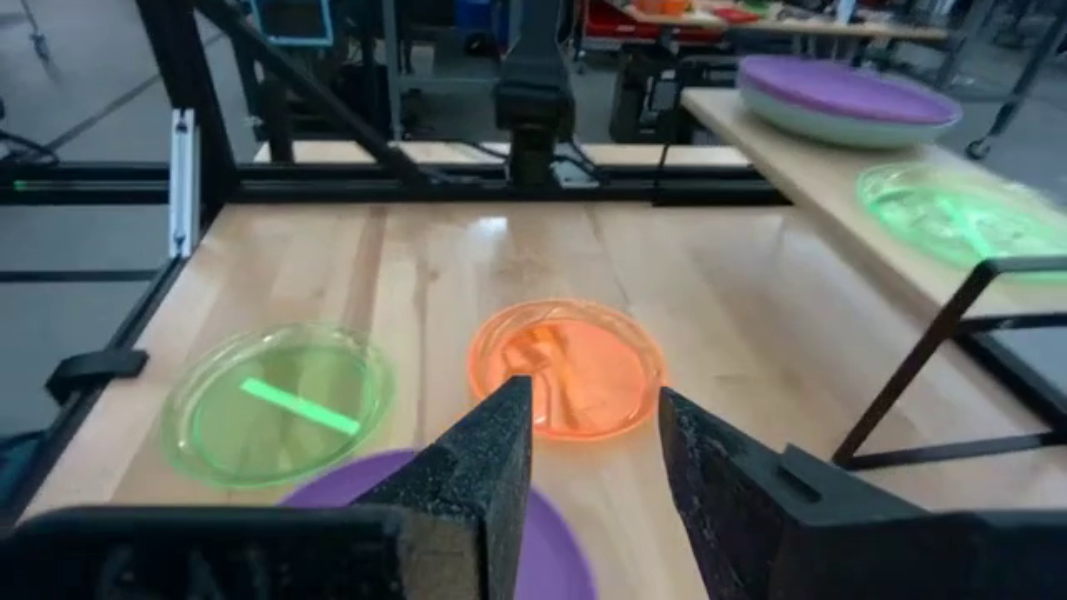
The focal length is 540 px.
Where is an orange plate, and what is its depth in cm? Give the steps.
Location: (569, 342)
Edge pixels: (469, 370), (664, 370)
Span in pixels = 664 − 469 = 195 px
True span ≈ 15.5 cm
Depth = focal length × true span ÷ span in pixels = 540 × 15.5 ÷ 195 = 42.9 cm
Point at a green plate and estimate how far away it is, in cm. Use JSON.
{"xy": [279, 402], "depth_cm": 38.5}
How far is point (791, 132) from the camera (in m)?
0.472
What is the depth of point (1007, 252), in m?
0.325
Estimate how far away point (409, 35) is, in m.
2.798
